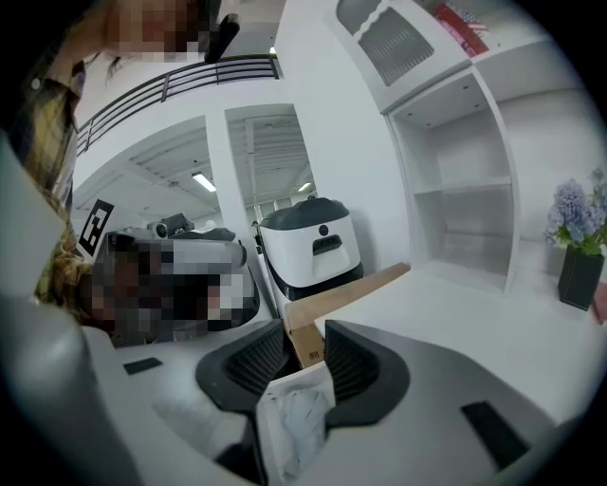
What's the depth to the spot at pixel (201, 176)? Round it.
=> Around 82 in.
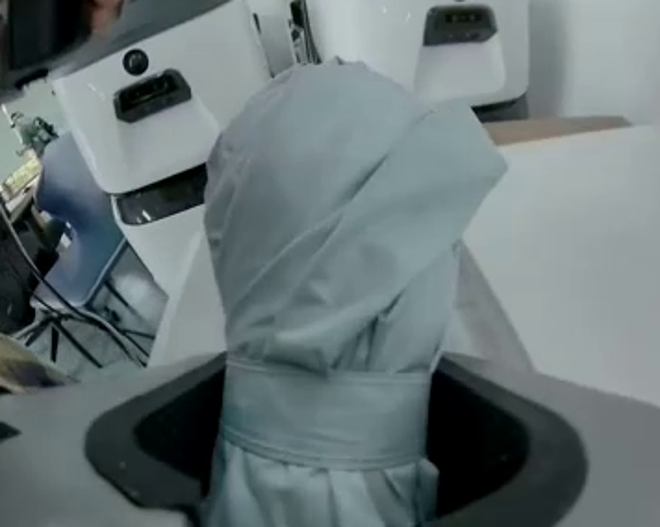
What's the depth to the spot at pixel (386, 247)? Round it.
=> Around 3 in.
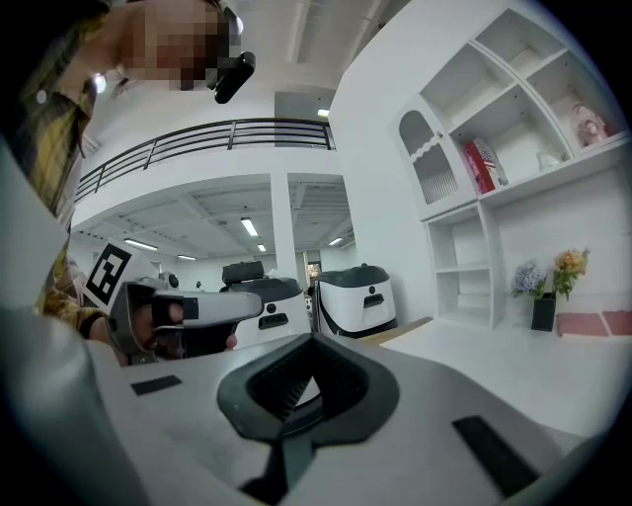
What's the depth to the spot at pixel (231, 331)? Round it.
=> Around 6 in.
